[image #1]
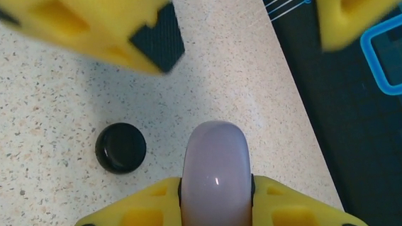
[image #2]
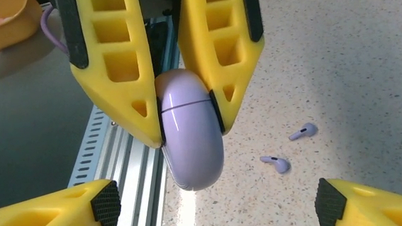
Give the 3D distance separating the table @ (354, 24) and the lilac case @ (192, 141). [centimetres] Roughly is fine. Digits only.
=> 43
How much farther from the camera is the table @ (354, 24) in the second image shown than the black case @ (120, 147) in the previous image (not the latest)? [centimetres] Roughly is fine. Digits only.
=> 17
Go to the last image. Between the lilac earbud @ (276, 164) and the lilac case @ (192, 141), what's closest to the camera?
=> lilac case
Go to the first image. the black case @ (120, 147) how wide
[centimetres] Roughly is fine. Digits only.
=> 5
